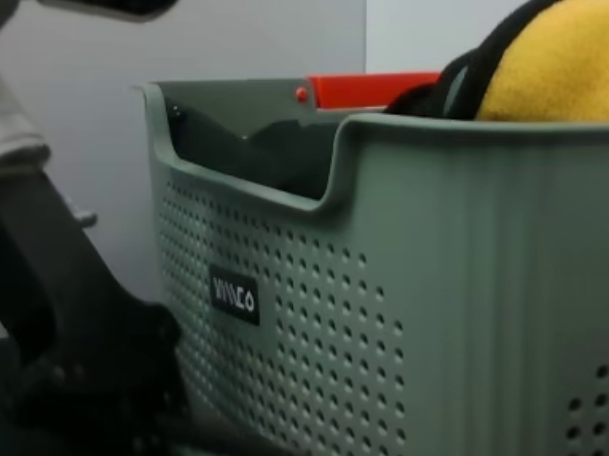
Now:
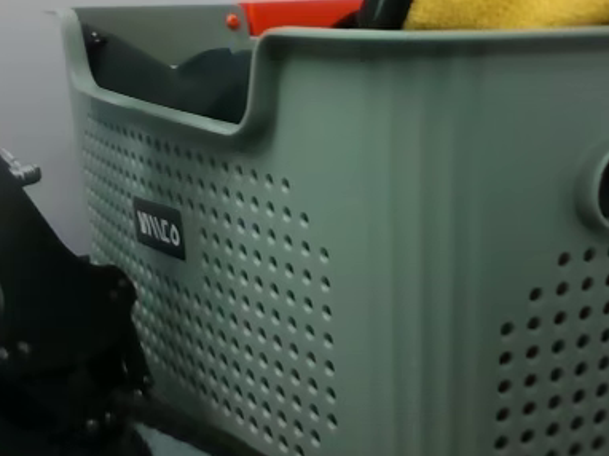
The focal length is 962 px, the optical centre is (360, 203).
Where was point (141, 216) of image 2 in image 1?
[216, 282]
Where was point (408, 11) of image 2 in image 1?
[482, 101]
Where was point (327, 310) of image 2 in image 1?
[400, 380]
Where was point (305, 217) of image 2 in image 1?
[380, 291]
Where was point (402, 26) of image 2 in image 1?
[476, 115]
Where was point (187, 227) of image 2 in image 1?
[262, 294]
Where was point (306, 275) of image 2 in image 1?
[380, 345]
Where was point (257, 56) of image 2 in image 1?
[339, 140]
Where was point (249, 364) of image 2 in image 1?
[320, 429]
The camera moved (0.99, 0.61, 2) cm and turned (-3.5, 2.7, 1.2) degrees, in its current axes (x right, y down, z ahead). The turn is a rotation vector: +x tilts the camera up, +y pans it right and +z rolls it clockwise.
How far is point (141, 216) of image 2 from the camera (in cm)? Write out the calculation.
Same point in image 1: (216, 282)
Lens distortion: small
Without the rotation = (216, 282) rotated by (3.5, -2.7, -1.2) degrees = (171, 227)
Shift in x = 171 - 141 = 30 px
Pixels from centre = 171 - 360 = -189 px
Depth = (focal length * move right - pixels from centre * move ahead) / shift = (962 * 0.99 - (-189) * 2) / 30 = (952.38 - (-378)) / 30 = 1330.38 / 30 = 44.3 cm
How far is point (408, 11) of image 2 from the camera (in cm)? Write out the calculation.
Same point in image 1: (482, 101)
Lens distortion: small
Without the rotation = (482, 101) rotated by (3.5, -2.7, -1.2) degrees = (434, 40)
Shift in y = 40 - 11 = 29 px
Pixels from centre = 40 - 203 = -163 px
Depth = (focal length * move down - pixels from centre * move ahead) / shift = (962 * 0.61 - (-163) * 2) / 29 = (586.82 - (-326)) / 29 = 912.82 / 29 = 31.5 cm
